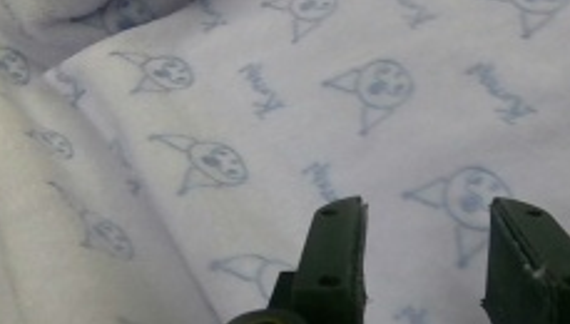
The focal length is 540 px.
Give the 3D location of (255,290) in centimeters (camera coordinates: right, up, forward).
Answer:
(-0.8, -3.5, 14.8)

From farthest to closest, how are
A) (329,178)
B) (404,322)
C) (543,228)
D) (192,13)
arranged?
1. (192,13)
2. (329,178)
3. (404,322)
4. (543,228)

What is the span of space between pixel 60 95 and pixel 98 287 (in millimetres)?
113

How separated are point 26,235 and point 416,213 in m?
0.099

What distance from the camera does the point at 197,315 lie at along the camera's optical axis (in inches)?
5.54

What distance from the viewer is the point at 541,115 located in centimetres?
14.8

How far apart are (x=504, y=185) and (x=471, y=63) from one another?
0.047 metres

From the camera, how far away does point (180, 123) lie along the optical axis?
7.84 inches

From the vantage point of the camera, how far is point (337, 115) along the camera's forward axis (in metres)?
0.180

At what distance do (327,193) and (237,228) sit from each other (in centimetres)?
2.9

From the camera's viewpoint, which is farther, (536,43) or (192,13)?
(192,13)

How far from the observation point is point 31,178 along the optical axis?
0.163 meters

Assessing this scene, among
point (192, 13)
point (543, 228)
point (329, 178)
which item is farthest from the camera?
point (192, 13)

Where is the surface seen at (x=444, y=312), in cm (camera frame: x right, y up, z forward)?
(3.8, -3.6, 12.2)

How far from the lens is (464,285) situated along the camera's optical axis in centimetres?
12.6

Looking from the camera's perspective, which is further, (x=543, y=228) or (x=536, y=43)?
(x=536, y=43)

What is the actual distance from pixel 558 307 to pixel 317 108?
12.7cm

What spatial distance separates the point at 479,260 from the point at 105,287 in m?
0.088

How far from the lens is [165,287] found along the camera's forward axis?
0.144 metres

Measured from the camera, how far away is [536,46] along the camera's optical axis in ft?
0.527

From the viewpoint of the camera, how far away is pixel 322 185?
170 mm

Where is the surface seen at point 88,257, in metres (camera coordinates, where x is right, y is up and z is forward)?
(-0.046, -0.023, 0.135)

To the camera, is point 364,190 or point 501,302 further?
point 364,190
